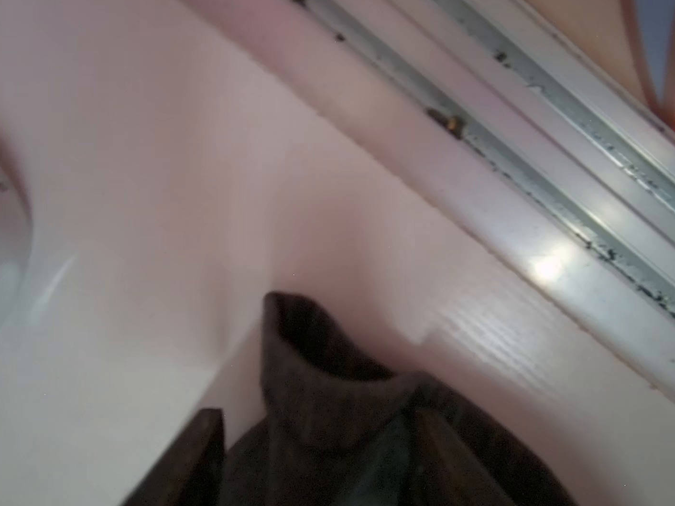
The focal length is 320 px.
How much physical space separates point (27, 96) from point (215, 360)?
0.098 meters

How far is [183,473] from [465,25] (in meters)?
0.152

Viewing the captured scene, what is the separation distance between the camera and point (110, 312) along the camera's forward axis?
4.35 inches

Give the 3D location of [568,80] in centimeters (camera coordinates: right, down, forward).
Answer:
(8.5, -6.0, 12.0)

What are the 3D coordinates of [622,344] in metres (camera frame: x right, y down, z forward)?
(0.095, 0.028, 0.110)

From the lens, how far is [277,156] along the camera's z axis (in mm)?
98

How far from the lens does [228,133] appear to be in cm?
9.7

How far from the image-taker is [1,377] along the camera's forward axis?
0.383ft

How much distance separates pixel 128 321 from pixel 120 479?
2.47 inches

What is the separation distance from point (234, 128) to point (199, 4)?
35 mm

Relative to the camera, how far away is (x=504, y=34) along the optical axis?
0.116 m

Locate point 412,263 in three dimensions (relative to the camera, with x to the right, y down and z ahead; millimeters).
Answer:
(24, 3, 103)

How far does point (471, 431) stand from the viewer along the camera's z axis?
98 mm

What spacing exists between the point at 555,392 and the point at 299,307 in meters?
0.089

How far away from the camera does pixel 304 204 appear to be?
0.101 metres

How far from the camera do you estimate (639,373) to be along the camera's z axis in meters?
0.108

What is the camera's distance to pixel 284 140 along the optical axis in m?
0.097
